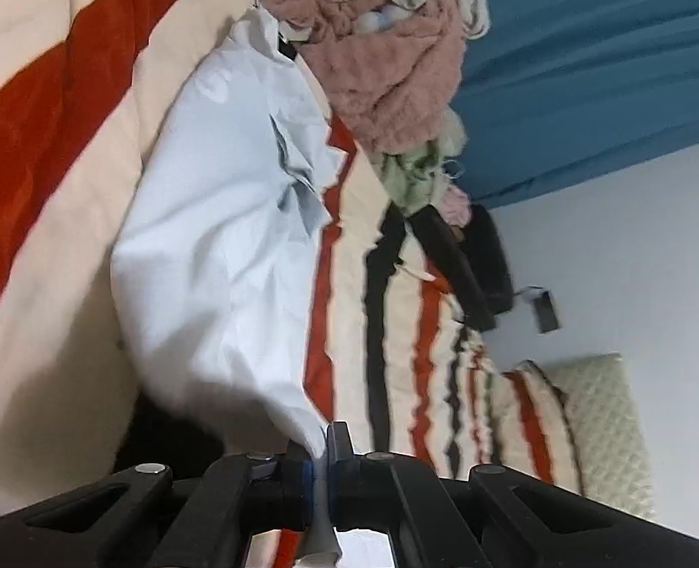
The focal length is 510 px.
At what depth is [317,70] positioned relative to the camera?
1.181 meters

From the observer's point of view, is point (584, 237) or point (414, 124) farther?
point (584, 237)

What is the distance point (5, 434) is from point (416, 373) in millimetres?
745

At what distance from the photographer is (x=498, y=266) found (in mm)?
2076

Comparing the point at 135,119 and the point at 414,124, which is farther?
the point at 414,124

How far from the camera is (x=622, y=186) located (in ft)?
6.875

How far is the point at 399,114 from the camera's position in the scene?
137.4 centimetres

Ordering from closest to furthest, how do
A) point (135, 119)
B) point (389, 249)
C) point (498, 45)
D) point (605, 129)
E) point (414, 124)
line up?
point (135, 119), point (389, 249), point (414, 124), point (498, 45), point (605, 129)

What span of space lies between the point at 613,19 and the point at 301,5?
4.174ft

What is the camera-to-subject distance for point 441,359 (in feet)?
3.342

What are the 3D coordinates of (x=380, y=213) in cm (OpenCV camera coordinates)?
(5.4, -12.6, 89.5)

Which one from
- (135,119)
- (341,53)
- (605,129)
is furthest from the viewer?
(605,129)

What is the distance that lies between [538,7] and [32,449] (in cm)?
198.8

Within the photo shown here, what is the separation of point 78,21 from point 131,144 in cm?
12.1

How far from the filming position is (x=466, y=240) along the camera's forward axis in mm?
2190

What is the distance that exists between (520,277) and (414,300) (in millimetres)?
1311

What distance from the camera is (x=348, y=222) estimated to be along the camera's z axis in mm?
774

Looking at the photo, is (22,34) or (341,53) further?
(341,53)

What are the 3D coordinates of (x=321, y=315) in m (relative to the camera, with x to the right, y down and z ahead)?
(-0.033, 0.037, 0.600)

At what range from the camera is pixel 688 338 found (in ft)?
5.175

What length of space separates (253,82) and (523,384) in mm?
1335

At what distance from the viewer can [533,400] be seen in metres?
1.492

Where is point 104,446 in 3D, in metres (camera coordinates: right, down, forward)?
(-0.139, 0.091, 0.254)
